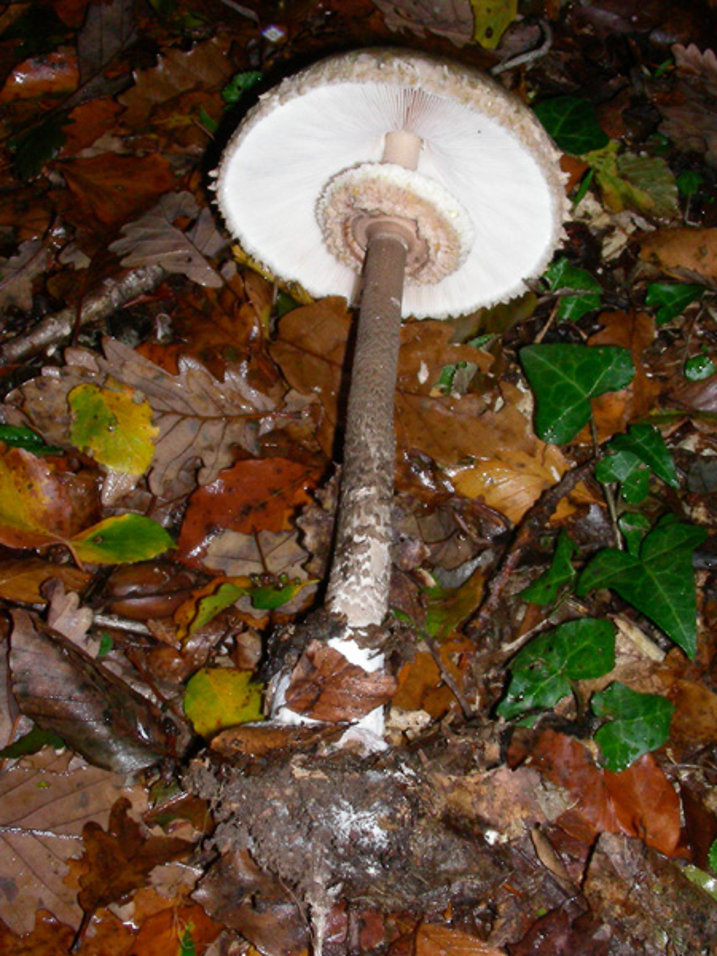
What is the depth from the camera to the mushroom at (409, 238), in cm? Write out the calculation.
Edge pixels: (496, 86), (275, 718)
Actual span across the view ≈ 27.4 cm
Apparent span = sqrt((496 - 275)^2 + (718 - 86)^2) = 670 px
Focal length ≈ 1400 px
Distance from the camera = focal length * actual span / apparent span = 1400 * 27.4 / 670 = 57.3 cm
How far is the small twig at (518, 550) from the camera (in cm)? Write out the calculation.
Edge pixels: (588, 459), (468, 637)
Actual span across the view ≈ 8.6 cm
Apparent span = sqrt((588 - 468)^2 + (637 - 459)^2) = 215 px
Distance from the camera = focal length * actual span / apparent span = 1400 * 8.6 / 215 = 56.0 cm
